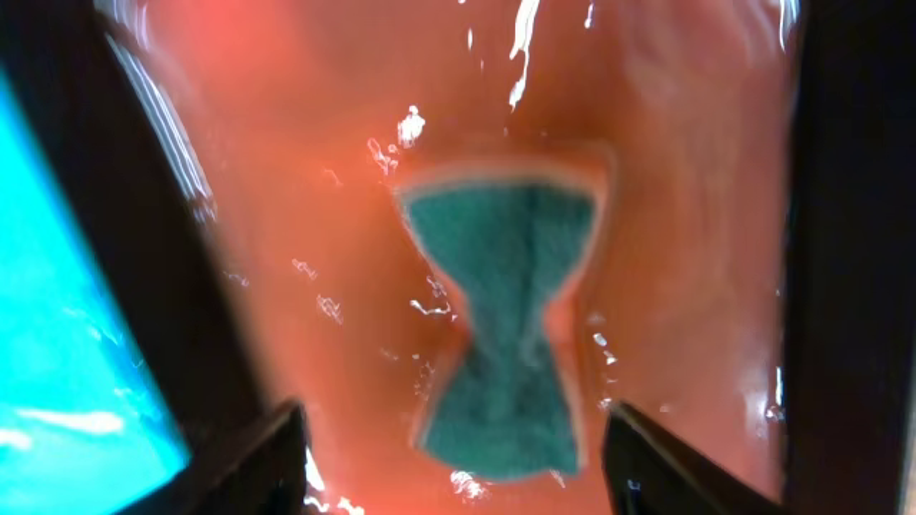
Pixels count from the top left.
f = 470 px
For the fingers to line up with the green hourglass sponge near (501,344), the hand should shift 0.013 m to the right.
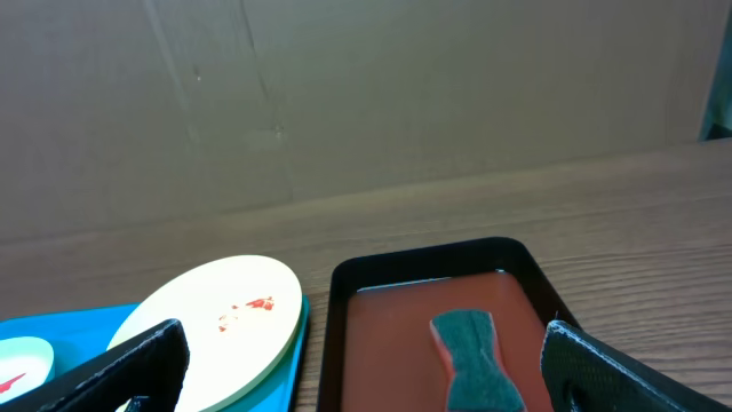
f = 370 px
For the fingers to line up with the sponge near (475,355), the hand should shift 0.080 m to the right.
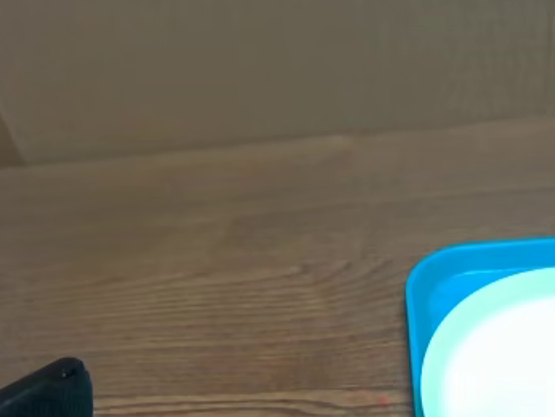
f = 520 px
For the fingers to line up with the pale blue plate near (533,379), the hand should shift 0.103 m to the right.
